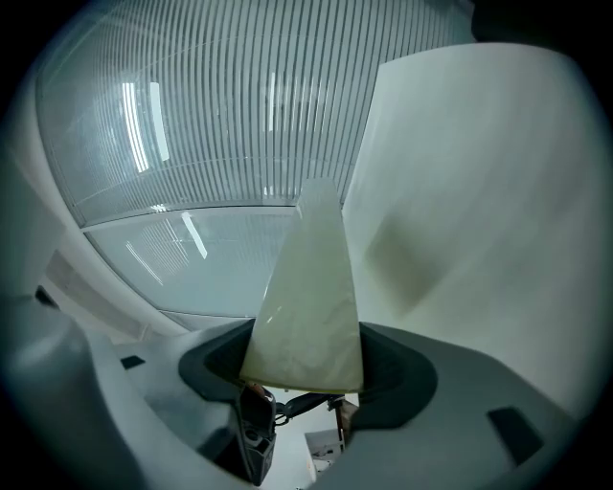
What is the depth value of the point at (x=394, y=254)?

About 24.5 centimeters.

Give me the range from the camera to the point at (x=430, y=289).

About 16.4 centimeters.

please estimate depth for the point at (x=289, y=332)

About 8.3 centimeters.

